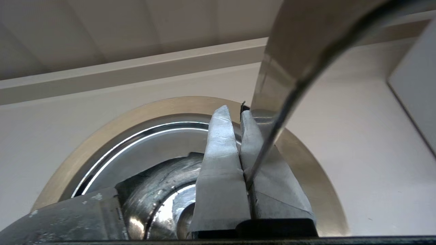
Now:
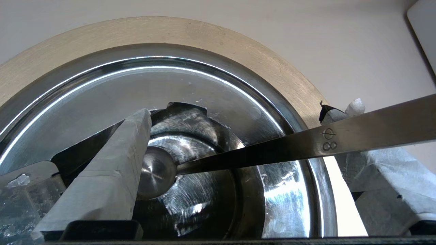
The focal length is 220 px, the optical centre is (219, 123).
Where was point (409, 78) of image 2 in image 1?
[394, 133]
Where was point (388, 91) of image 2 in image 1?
[372, 144]
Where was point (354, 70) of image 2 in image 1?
[338, 128]
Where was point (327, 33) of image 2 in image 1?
[314, 100]
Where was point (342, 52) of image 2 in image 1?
[327, 114]
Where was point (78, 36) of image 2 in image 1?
[138, 111]
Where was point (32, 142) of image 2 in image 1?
[104, 176]
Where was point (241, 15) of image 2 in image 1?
[245, 91]
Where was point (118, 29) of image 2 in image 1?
[161, 105]
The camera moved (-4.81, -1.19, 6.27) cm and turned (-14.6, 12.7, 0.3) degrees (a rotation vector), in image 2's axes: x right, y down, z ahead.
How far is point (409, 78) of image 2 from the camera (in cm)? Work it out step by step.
Match in image 1: (394, 133)
Lens distortion: small
Corrected for the turn = (394, 133) rotated by (14.6, -12.7, -0.3) degrees = (328, 78)
Parallax in x = 328 - 409 = -81 px
Pixels from centre = 328 - 219 = 109 px
Depth = (focal length * move right - pixels from centre * move ahead) / parallax = (220 * (-4.81) - 109 * 6.27) / (-81) = (-1058.2 - 683.43) / (-81) = -1741.63 / (-81) = 21.5 cm
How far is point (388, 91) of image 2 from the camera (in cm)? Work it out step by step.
Match in image 1: (372, 144)
Lens distortion: small
Corrected for the turn = (372, 144) rotated by (14.6, -12.7, -0.3) degrees = (309, 88)
Parallax in x = 309 - 388 = -79 px
Pixels from centre = 309 - 219 = 90 px
Depth = (focal length * move right - pixels from centre * move ahead) / parallax = (220 * (-4.81) - 90 * 6.27) / (-79) = (-1058.2 - 564.3) / (-79) = -1622.5 / (-79) = 20.5 cm
